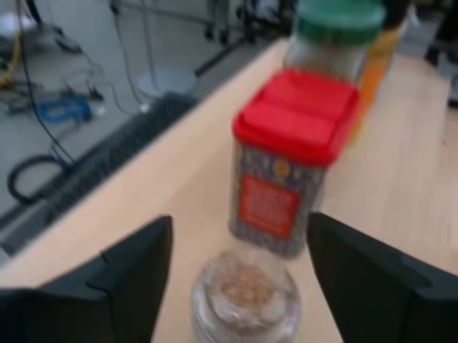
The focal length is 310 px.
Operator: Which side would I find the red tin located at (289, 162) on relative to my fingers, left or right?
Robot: Should be right.
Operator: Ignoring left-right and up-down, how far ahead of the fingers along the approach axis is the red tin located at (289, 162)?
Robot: 0.034 m from the fingertips.
